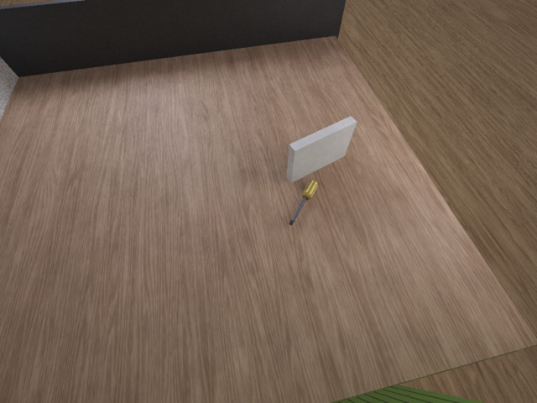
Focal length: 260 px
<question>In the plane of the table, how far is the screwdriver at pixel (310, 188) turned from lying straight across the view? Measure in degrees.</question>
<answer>About 61°</answer>
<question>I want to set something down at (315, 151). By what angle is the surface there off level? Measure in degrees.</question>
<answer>About 90°</answer>
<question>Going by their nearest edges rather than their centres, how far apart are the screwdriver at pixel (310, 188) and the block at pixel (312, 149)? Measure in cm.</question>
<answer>About 2.6cm</answer>
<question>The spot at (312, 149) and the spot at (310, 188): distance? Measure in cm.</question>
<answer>About 9.4cm</answer>
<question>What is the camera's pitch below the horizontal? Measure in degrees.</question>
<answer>About 59°</answer>
